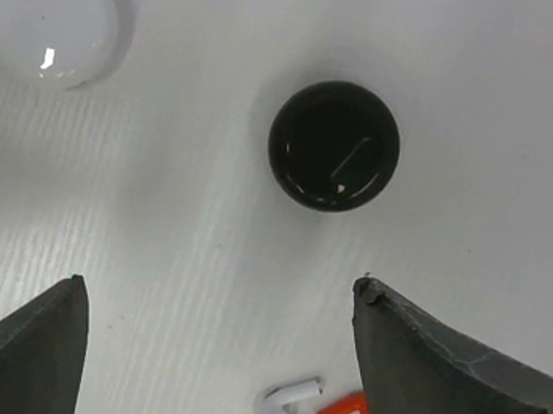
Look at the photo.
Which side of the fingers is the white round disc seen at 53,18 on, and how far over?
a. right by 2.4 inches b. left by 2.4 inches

b.

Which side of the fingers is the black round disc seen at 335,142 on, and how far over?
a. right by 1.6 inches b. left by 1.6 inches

a.

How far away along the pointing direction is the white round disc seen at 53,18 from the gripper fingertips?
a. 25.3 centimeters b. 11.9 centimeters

b.

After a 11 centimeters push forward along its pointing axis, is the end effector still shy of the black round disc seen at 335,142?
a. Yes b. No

b.

